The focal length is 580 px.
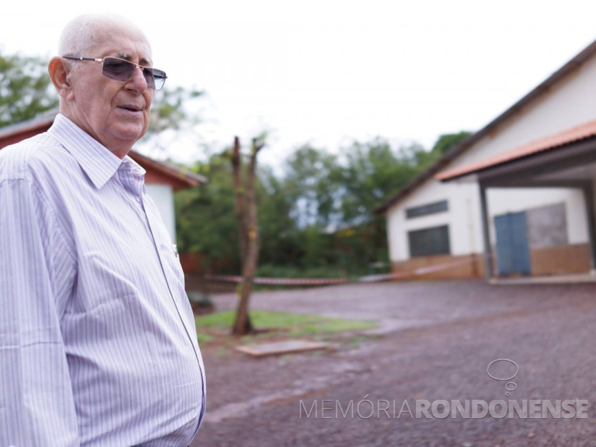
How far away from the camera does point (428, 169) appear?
72.7 ft

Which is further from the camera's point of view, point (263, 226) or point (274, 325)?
point (263, 226)

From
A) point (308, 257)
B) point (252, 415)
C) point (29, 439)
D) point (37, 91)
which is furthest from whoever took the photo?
point (308, 257)

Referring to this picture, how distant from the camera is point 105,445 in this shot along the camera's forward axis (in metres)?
1.26

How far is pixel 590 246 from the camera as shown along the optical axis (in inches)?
653

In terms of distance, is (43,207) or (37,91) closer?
(43,207)

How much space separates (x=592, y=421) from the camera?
12.7ft

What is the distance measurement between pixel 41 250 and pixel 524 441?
11.3 feet

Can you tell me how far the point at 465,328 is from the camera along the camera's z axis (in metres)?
9.14

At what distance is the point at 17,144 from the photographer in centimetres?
134

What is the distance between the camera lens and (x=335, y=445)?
3987 millimetres

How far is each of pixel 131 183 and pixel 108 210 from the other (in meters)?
0.19

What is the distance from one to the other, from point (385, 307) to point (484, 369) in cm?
811

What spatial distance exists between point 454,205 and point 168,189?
467 inches

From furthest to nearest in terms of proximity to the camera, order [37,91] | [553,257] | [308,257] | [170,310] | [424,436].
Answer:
[308,257] > [37,91] > [553,257] > [424,436] > [170,310]

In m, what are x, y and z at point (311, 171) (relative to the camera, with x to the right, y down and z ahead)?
(0.71, -2.71, 30.23)

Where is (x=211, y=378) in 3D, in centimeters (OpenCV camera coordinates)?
(-103, 185, 692)

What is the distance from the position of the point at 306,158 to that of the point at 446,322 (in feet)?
69.5

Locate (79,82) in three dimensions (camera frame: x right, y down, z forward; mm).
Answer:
(-598, -385, 1570)

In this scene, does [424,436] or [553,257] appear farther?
[553,257]

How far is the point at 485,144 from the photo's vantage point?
19769 mm

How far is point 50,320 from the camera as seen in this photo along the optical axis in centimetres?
119

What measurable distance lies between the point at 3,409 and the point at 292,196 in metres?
28.7
